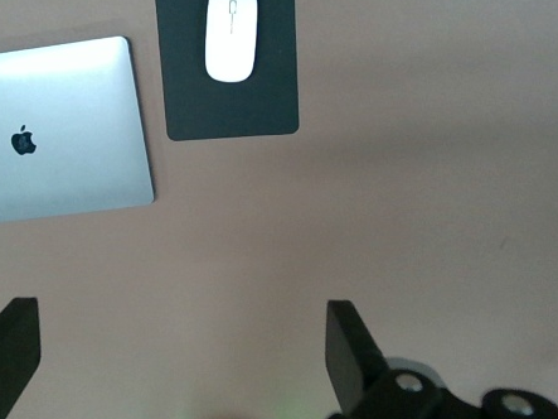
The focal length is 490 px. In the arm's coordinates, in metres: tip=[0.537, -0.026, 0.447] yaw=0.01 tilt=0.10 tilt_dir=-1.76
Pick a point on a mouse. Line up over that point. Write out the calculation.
Mouse: at (232, 32)
Spot straight below the gripper: (211, 123)
Error right in the image ≈ 0.026 m
Error up in the image ≈ 0.109 m
Image right, in the arm's axes = (cos(yaw), sin(yaw)) = (cos(0.01), sin(0.01)) = (1.000, 0.010)
Image up, in the arm's axes = (-sin(yaw), cos(yaw)) = (-0.010, 1.000)
Move = error right × image right + error up × image up = 0.026 × (1.000, 0.010) + 0.109 × (-0.010, 1.000) = (0.025, 0.109) m
Target = tip + move = (0.537, -0.026) + (0.025, 0.109) = (0.562, 0.083) m
Length of the move = √(0.025² + 0.109²) = 0.112 m
Lined up before the move (within 0.02 m)? 0.112 ≥ 0.02, so no
